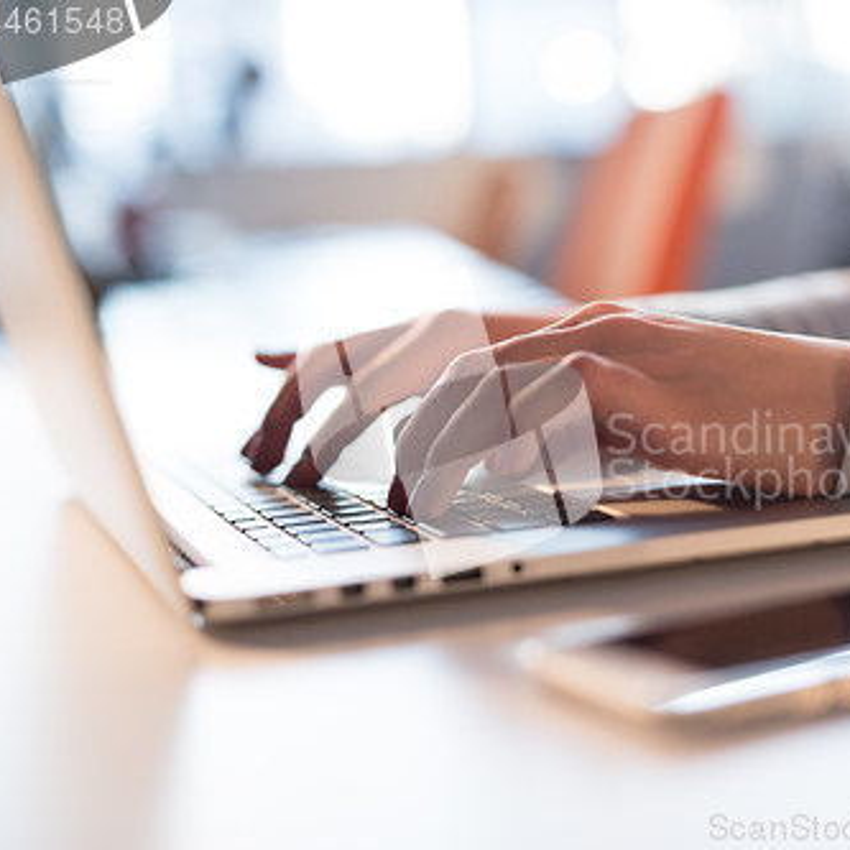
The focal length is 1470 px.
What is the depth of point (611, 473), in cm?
47.4
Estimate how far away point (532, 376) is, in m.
0.430
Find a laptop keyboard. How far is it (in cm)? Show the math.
Position in the image: (361, 516)
Opposite edges: (182, 481), (606, 516)
Span in the image = sqrt((606 - 182)**2 + (516 - 481)**2) = 425 px
Actual span ~ 12.7 cm
Distance from the camera = focal length * actual span / span in the image = 1470 * 12.7 / 425 = 43.9 cm
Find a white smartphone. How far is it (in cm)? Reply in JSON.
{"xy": [810, 647], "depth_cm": 34.4}
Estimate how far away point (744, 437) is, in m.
0.434
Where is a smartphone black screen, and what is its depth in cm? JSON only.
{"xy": [838, 624], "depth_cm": 35.7}
